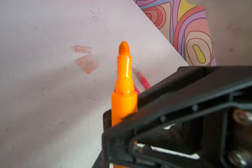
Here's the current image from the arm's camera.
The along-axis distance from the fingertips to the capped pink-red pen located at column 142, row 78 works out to 24 cm.
